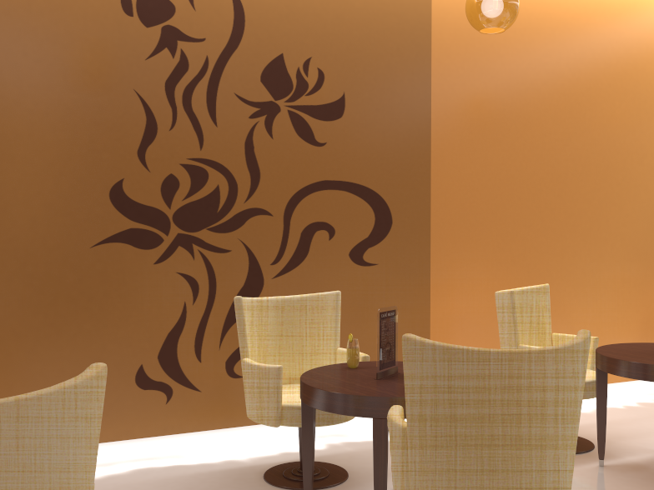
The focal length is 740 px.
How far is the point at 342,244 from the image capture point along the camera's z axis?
515 cm

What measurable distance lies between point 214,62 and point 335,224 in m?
1.35

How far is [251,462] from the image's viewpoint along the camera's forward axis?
4438mm

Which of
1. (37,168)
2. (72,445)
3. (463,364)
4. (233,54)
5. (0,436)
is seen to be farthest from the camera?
(233,54)

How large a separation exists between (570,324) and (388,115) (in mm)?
2351

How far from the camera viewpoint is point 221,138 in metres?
4.77

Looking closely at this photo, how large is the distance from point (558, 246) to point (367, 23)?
2373 millimetres

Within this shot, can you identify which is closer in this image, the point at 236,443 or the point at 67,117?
the point at 67,117

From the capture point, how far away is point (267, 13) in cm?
489

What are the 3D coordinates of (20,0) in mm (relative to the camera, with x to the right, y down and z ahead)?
(-1759, -1406, 4262)

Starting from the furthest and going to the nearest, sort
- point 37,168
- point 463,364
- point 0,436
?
point 37,168
point 463,364
point 0,436

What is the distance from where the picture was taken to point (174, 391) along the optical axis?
4684 millimetres

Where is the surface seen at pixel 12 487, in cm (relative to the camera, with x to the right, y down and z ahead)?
(-74, 57, 178)

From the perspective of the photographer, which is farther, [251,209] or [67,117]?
[251,209]

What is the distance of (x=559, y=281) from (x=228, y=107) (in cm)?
304

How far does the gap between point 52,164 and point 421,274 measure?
263 cm

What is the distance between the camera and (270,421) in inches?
154

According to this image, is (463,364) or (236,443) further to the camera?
(236,443)

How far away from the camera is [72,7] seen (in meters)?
4.38

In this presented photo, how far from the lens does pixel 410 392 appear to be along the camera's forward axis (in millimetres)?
2627

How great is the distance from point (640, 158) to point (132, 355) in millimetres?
4522

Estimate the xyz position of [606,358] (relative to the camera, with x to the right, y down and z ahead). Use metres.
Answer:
(1.59, 0.64, 4.17)

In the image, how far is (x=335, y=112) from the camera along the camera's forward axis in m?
5.11
